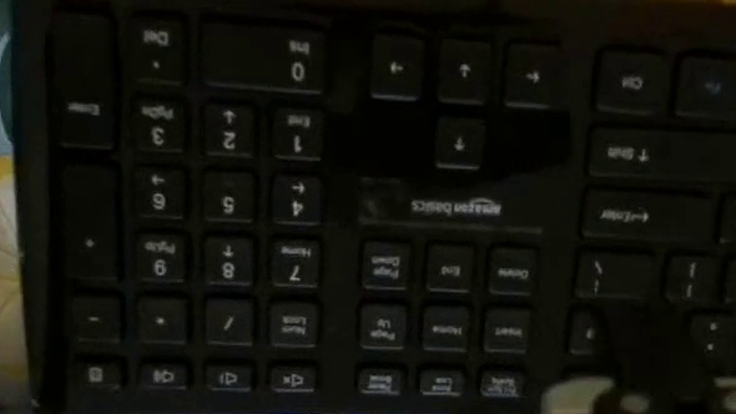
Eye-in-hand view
**How far is the shift key at x=670, y=156 from the enter key at x=645, y=217? A rough figure will do.**
0.02 m

**Find the depth of pixel x=67, y=190.
a. 0.27 m b. 0.42 m c. 0.67 m**
a

**camera to the enter key at x=645, y=217 distance pls
a. 0.27 m b. 0.39 m**
a

**Range to the keyboard at x=560, y=203?
a. 0.43 m b. 0.27 m**
b

**Please tell me the depth of the shift key at x=670, y=156 as seen from the camera.
a. 0.13 m b. 0.27 m**
b

**If I drew a straight line from pixel x=601, y=89 to the keyboard at x=560, y=203, how long would it be?
a. 0.04 m b. 0.02 m**
a

**Find out if pixel x=70, y=90 is farther than 0.6 m from the camera
a. Yes b. No**
b

**How far does pixel x=443, y=365 lie from the point of view of this shot?
a. 0.91 m b. 0.28 m c. 0.51 m**
b

